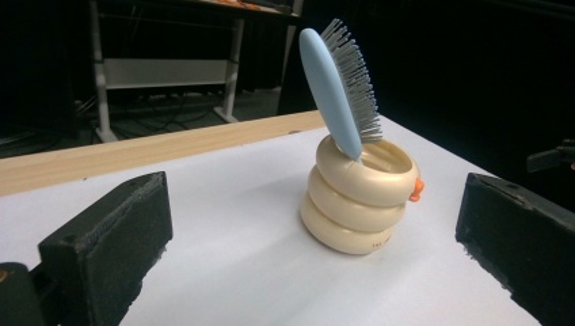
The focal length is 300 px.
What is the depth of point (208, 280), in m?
0.24
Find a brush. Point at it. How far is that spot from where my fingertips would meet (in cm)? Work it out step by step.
Where the fingertips would meet: at (312, 182), depth ≈ 11.4 cm
Brush: at (332, 57), depth ≈ 21.2 cm
Ahead = object depth - fingertip depth = 21.2 - 11.4 = 9.8 cm
Right of the fingertips ≈ 2.3 cm
Down from the fingertips ≈ -8.3 cm
Straight-line distance = √(ahead² + right² + down²) = √(9.8² + 2.3² + (-8.3)²) = 13.0 cm
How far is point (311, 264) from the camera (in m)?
0.28
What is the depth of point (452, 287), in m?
0.30
